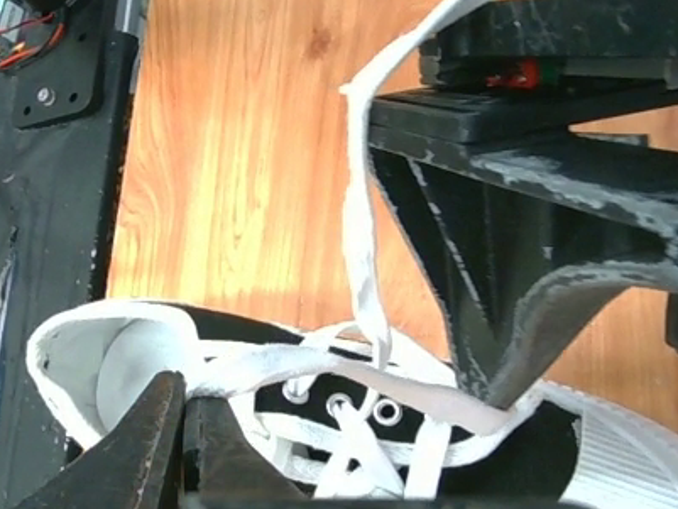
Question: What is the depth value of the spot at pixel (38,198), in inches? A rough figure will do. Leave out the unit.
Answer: 16

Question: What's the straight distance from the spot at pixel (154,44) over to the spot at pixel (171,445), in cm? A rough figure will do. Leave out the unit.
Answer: 35

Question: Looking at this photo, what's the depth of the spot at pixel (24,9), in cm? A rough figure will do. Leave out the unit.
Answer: 47

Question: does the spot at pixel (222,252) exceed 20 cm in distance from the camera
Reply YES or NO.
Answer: YES

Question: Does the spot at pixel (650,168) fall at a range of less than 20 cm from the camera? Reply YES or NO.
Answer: YES

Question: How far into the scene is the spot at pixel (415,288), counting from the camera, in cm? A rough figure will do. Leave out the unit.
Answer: 30

